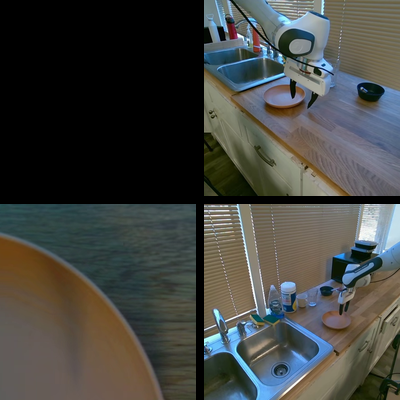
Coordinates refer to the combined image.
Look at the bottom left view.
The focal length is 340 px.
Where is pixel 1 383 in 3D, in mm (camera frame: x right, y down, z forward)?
(-49, 42, 177)

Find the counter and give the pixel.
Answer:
[189,257]

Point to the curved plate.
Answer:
(14, 348)

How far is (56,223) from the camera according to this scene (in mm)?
175

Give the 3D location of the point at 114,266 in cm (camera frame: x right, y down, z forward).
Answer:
(0.8, -1.8, 17.0)

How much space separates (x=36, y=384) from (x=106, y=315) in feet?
0.170

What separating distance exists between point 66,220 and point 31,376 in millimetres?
82

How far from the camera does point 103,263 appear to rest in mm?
171

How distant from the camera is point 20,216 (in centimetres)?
17.8

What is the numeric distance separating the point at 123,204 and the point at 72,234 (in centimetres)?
3.0

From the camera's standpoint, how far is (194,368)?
0.164 metres

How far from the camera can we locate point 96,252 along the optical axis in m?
0.172

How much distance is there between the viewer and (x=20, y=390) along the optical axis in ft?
0.574

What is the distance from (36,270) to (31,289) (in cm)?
1.0

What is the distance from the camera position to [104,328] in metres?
0.161

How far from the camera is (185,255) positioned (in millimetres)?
165
